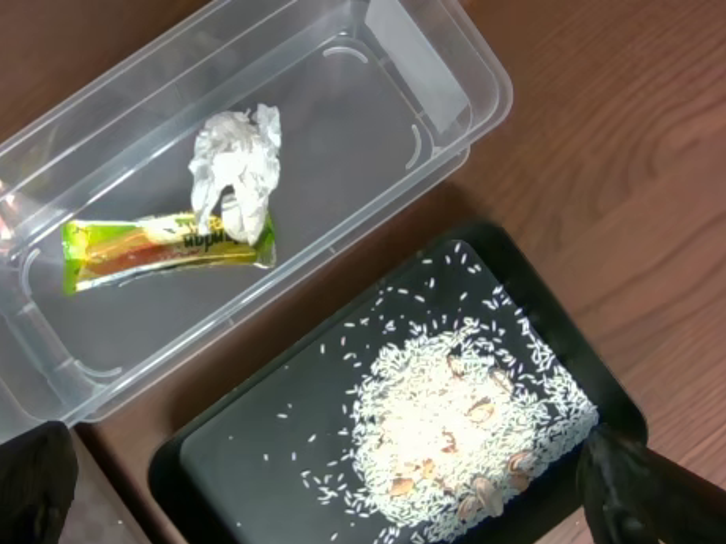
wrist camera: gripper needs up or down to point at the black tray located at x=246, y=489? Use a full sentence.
In the gripper's camera frame, the direction toward the black tray is down.
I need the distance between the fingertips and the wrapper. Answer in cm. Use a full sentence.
Right now, the wrapper is 25.6 cm from the gripper tips.
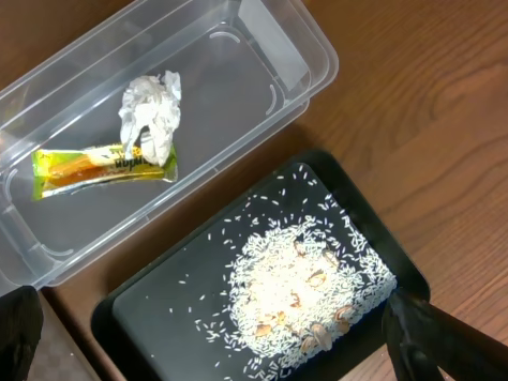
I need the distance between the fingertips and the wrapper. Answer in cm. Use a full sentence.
Right now, the wrapper is 25.7 cm from the gripper tips.
